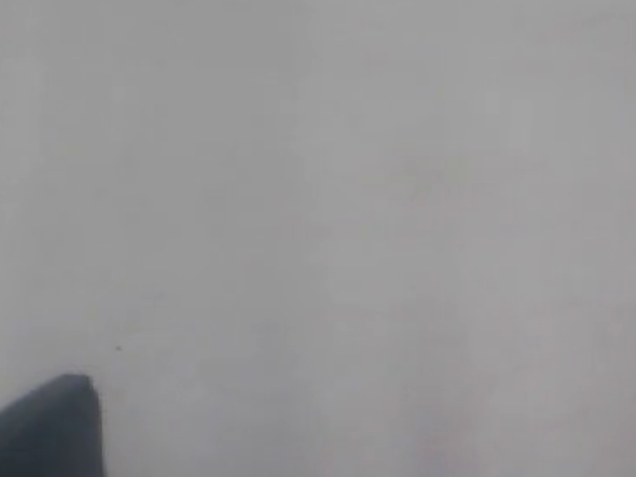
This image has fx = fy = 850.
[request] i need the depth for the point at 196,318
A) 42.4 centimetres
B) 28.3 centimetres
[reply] B
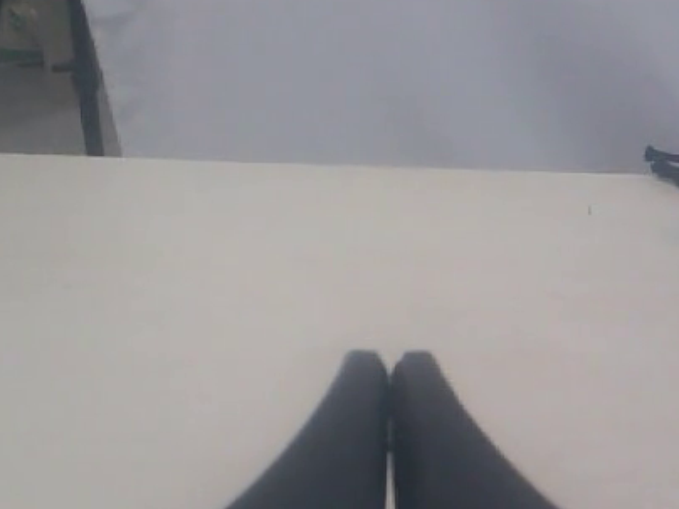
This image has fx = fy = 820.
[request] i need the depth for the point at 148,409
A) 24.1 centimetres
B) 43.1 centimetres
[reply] B
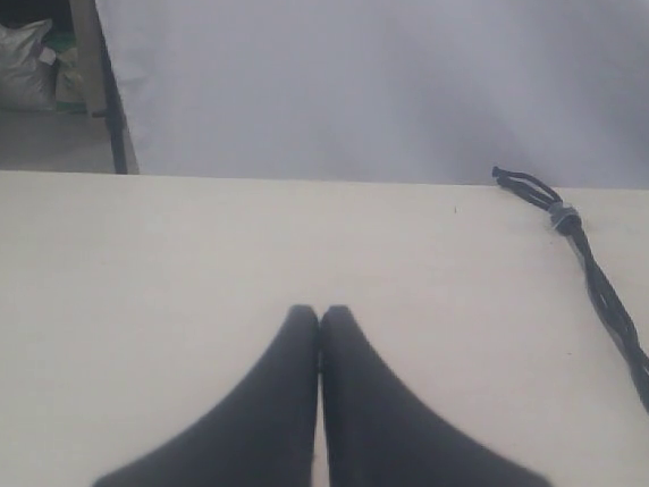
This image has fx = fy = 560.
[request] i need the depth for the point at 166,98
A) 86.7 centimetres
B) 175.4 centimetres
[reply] A
